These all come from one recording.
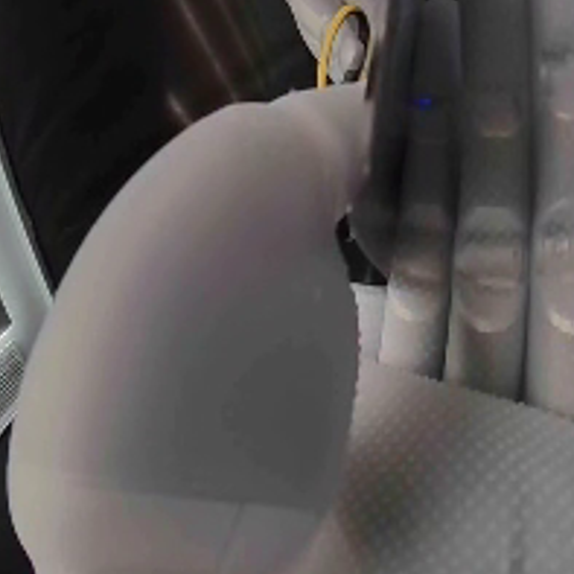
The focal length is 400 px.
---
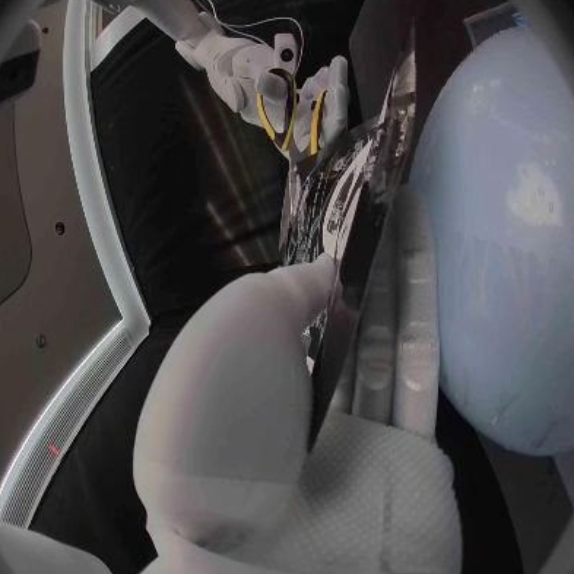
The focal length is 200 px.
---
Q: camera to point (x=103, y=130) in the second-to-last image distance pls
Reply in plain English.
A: Point (x=103, y=130) in the second-to-last image sits about 116.5 centimeters away.
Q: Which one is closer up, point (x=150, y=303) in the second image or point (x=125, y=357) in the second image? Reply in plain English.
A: That would be point (x=125, y=357) in the second image.
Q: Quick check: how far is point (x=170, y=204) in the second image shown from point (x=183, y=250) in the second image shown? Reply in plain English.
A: I'd say 24.3 centimeters.
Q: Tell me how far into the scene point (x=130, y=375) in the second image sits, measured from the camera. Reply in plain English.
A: Estimated at 96.9 centimeters.
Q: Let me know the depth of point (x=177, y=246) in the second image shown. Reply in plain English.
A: It's about 114.4 centimeters away.
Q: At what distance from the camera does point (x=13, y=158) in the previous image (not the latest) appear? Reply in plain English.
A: 118.8 centimeters from the camera.
